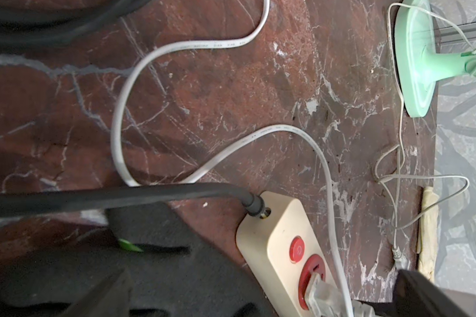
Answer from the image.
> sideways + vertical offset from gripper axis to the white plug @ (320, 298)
Right 4.3 cm, down 11.5 cm.
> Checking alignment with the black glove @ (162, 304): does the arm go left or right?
Left.
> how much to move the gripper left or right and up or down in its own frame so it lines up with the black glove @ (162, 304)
Left 4.8 cm, down 4.9 cm.
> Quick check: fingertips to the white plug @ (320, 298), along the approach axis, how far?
About 7.3 cm.
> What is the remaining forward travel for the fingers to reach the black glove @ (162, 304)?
About 2.6 cm.
